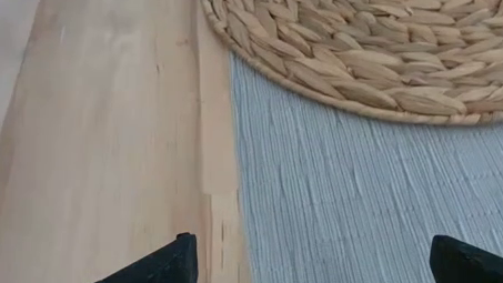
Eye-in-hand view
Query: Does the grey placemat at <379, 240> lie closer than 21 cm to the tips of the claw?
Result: yes
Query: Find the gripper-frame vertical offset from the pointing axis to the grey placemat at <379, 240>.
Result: down: 4.4 cm
